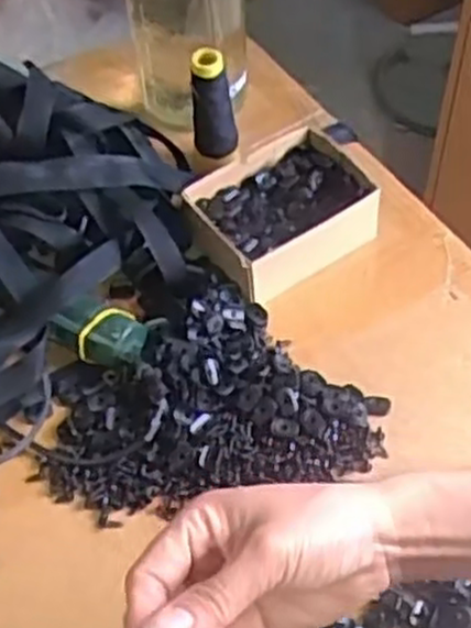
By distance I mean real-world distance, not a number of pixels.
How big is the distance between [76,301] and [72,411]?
0.079 m

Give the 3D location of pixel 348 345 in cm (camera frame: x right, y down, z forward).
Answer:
(8.5, 2.4, 64.9)

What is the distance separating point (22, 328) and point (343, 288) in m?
0.244

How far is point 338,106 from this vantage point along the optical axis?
90.33 inches

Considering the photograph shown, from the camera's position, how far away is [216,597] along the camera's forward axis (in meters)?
0.335

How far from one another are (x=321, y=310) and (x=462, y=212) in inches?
39.87

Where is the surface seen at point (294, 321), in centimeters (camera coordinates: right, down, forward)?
(4.5, 0.7, 66.6)

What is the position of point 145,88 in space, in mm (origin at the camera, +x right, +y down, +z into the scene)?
(-76, -194, 798)

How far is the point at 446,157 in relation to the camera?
1564 mm

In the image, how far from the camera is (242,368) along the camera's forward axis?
63.2cm

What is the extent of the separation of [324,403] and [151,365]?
0.409 ft

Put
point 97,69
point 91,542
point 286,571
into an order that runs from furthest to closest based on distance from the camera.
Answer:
1. point 97,69
2. point 91,542
3. point 286,571

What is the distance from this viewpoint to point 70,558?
557mm

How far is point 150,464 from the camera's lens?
59.0cm

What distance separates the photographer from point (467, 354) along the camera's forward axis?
0.644 metres

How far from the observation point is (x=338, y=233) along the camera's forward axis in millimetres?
692

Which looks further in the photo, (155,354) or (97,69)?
(97,69)

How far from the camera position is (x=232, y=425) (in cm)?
60.6

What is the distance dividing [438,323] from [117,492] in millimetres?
272

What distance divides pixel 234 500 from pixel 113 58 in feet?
2.022

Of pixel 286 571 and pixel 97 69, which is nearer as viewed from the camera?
pixel 286 571

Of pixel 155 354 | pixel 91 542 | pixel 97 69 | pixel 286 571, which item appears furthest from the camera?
pixel 97 69

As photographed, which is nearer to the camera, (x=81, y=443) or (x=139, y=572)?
(x=139, y=572)
